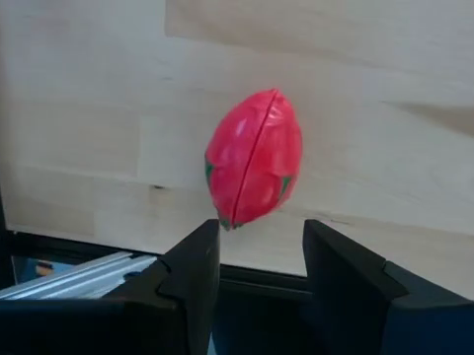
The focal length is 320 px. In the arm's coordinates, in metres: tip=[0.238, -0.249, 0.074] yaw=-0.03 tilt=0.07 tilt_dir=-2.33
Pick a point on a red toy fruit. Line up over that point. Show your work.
Red toy fruit: at (254, 147)
Where the gripper would land: (264, 185)
Error right in the image ≈ -0.005 m
Error up in the image ≈ 0.018 m
Image right, in the arm's axes = (cos(yaw), sin(yaw)) = (cos(-0.03), sin(-0.03)) = (1.000, -0.030)
Image up, in the arm's axes = (-sin(yaw), cos(yaw)) = (0.030, 1.000)
Move = error right · image right + error up · image up = -0.005 · (1.000, -0.030) + 0.018 · (0.030, 1.000) = (-0.004, 0.018) m
Goal = tip + move = (0.238, -0.249) + (-0.004, 0.018) = (0.234, -0.231) m
Length of the move = √((-0.004)² + 0.018²) = 0.018 m
Already lined up (within 0.02 m)? 0.018 < 0.02, so yes
